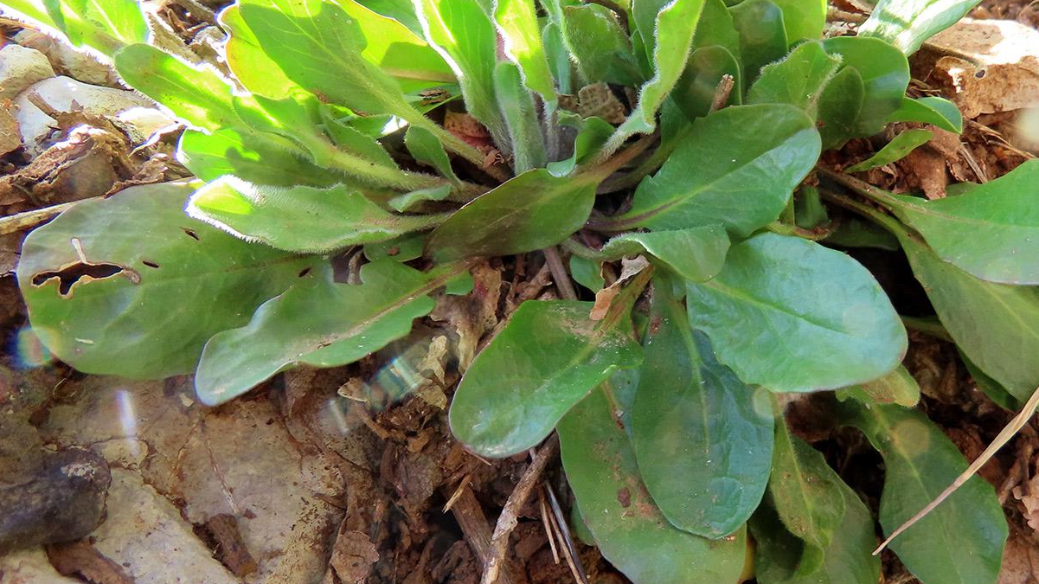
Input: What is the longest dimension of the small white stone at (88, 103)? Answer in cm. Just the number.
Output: 4.1
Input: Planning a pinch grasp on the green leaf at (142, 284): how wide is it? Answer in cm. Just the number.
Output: 4.3
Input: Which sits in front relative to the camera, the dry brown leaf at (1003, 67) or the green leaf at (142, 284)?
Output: green leaf
